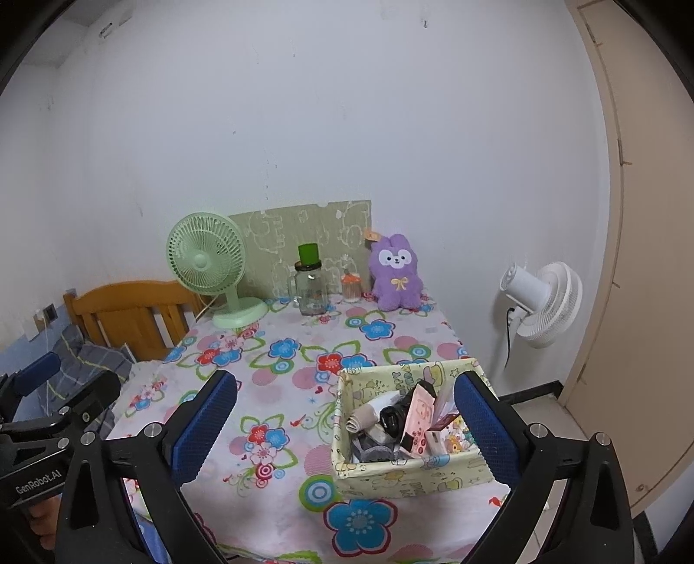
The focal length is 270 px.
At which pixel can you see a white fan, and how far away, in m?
[542,304], 0.646 m

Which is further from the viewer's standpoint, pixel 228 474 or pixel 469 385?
pixel 228 474

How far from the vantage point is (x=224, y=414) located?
0.304 feet

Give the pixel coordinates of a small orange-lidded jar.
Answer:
(351, 286)

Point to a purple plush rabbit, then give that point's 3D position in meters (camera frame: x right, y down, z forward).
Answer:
(396, 273), at (0.136, -0.061, 0.696)

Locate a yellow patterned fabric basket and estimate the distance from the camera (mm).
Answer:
(391, 475), 217 mm

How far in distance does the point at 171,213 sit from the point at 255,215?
0.313 metres

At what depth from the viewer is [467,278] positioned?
83.3 cm

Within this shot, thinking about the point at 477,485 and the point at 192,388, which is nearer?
the point at 477,485

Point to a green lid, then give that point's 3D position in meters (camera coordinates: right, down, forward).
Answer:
(309, 254), at (-0.090, -0.109, 0.664)

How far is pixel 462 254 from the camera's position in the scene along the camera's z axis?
800mm

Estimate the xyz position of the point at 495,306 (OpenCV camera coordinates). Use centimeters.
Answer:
(55.6, 3.5, 87.6)

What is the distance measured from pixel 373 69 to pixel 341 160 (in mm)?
318

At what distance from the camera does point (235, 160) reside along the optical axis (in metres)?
0.674

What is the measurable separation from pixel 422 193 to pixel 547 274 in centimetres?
48.1

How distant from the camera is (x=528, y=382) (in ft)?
3.531

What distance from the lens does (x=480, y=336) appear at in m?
0.923

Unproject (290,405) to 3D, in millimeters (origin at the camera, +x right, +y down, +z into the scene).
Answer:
(-92, 185, 422)

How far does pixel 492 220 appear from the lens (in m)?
0.753

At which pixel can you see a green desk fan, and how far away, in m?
[208,265], 0.567 m

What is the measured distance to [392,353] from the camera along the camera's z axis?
533 mm

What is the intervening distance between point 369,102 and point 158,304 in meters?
0.983

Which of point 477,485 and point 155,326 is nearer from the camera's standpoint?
point 477,485
